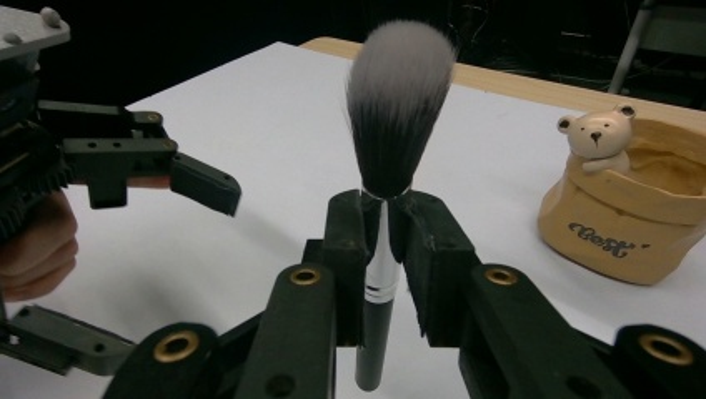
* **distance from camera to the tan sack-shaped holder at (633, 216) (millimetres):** 191
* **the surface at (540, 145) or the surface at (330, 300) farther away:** surface at (540, 145)
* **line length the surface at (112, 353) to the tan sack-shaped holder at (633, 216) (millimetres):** 246
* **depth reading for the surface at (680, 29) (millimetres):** 1286
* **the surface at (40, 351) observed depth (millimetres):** 122
